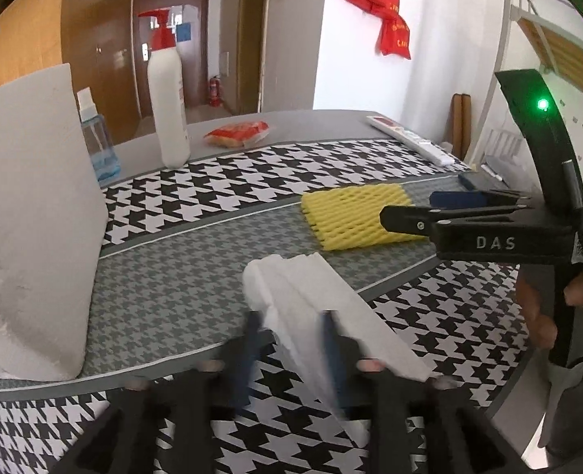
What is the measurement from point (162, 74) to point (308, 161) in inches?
7.89

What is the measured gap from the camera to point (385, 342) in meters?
0.129

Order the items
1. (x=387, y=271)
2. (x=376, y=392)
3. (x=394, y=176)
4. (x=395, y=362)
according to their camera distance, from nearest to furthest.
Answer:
(x=376, y=392), (x=395, y=362), (x=387, y=271), (x=394, y=176)

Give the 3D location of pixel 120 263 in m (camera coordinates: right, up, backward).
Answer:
(-0.137, -0.019, -0.167)

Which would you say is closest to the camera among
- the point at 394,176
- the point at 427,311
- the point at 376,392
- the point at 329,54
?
the point at 376,392

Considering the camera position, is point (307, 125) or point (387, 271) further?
point (307, 125)

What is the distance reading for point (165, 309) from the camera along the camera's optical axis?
14.4 centimetres

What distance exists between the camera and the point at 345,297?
151 mm

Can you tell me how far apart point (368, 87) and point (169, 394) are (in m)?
1.620

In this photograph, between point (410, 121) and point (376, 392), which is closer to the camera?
point (376, 392)

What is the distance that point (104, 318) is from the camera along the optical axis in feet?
0.429

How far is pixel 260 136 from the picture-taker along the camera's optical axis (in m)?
0.317

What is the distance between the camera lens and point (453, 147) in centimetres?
181.4

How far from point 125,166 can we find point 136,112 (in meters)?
3.291

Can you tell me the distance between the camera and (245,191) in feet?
0.796

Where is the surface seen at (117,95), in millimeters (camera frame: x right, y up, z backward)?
(-1604, 1358, -1647)

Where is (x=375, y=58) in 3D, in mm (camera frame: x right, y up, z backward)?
(486, 1054, -1141)

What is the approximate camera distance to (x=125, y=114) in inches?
76.70

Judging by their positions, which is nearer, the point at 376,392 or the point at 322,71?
the point at 376,392

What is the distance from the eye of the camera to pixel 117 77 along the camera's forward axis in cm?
157.9

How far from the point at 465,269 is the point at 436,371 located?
0.109m

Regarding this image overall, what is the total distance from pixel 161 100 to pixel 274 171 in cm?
15.3

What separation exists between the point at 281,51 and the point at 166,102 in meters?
1.570
